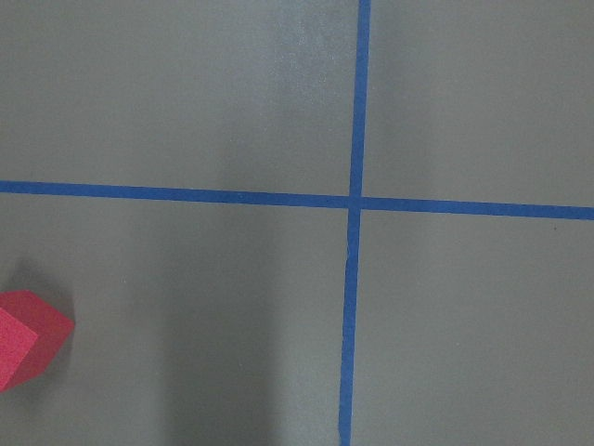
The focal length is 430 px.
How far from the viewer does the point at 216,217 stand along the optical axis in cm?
35.0

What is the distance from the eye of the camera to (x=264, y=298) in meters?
0.346

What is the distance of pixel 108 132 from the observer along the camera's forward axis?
13.94 inches

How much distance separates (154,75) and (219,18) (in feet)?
0.237

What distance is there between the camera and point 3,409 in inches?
13.60

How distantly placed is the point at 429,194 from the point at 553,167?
103 millimetres

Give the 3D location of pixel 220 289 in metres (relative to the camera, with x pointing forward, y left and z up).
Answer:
(0.347, 0.062, -0.055)

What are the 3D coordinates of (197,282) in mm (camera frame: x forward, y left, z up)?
(348, 81, -49)

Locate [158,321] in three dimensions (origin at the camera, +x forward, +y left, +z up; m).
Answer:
(0.347, 0.112, -0.081)

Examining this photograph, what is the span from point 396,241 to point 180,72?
8.89 inches

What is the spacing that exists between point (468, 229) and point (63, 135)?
13.42 inches

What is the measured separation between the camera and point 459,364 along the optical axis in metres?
0.341

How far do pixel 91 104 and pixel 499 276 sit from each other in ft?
1.189

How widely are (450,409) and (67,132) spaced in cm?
38.4

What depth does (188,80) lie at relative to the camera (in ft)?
1.164

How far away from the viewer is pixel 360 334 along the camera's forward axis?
34.3cm

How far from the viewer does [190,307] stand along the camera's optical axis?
34.7 centimetres

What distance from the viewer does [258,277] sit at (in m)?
0.347
